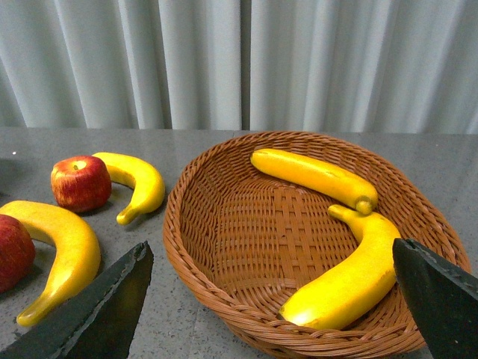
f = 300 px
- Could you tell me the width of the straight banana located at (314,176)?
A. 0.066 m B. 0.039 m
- B
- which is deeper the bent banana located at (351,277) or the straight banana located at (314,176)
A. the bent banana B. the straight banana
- B
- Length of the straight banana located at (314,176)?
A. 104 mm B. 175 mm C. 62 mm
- B
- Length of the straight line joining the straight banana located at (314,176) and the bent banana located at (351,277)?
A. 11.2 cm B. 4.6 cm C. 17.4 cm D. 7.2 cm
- C
